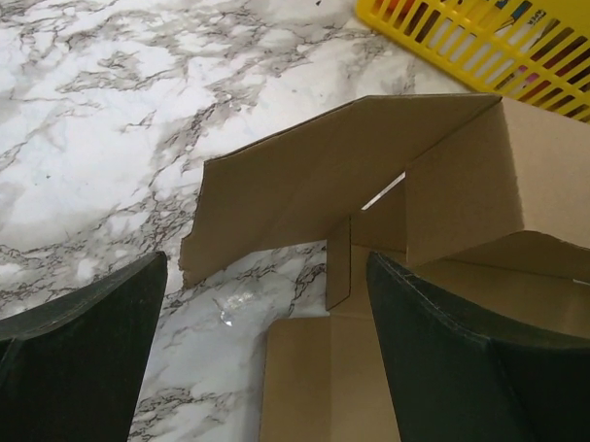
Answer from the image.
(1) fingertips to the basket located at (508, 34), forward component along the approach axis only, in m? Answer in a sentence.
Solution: The forward offset of the basket located at (508, 34) from the gripper's fingertips along the gripper's pointing direction is 0.28 metres.
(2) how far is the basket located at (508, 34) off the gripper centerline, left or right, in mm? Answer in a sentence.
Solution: Taken left-right from the claw, the basket located at (508, 34) is located 225 millimetres to the right.
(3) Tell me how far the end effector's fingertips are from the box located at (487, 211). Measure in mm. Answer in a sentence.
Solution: The separation between the fingertips and the box located at (487, 211) measures 88 millimetres.
